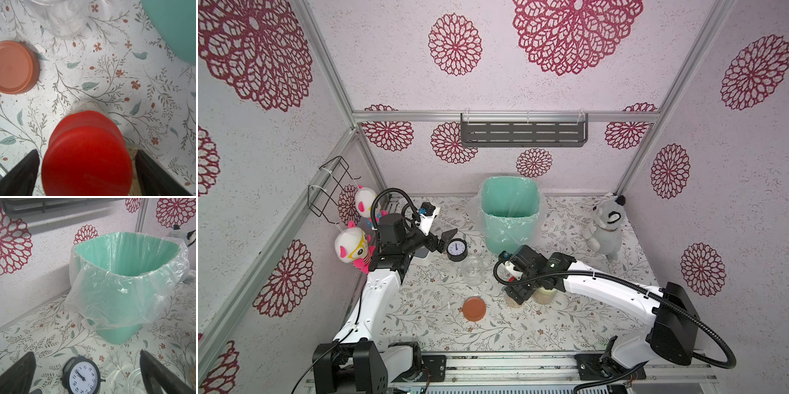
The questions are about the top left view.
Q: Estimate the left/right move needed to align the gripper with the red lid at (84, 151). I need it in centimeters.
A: 0.2 centimeters left.
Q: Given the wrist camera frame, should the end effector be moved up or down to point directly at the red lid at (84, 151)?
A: Up.
